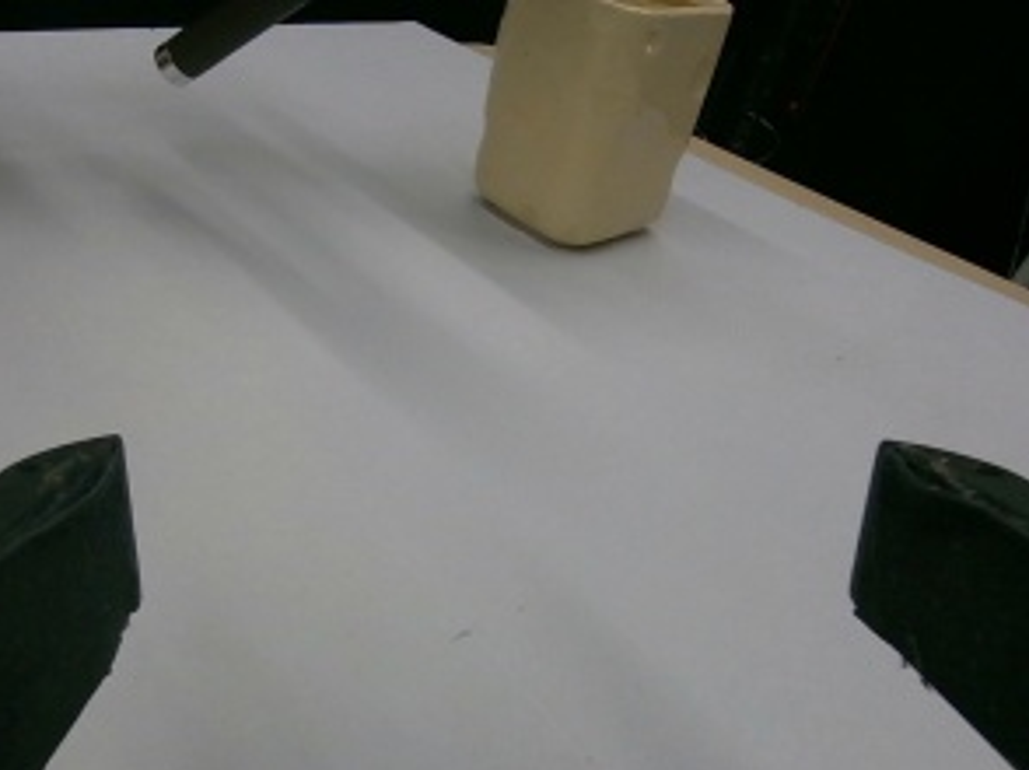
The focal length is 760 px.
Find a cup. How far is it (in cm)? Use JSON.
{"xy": [596, 106], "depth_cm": 32.4}
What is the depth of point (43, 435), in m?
0.23
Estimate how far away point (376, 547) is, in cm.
21.0
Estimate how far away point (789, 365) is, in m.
0.32
